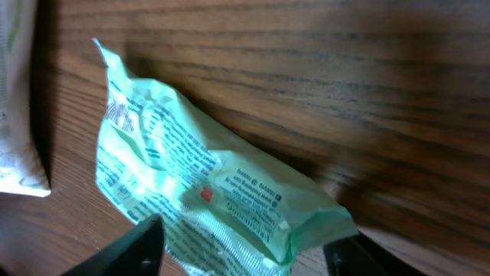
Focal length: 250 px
Question: Euclidean distance, fingertips → the teal packet?
Answer: 0.010 m.

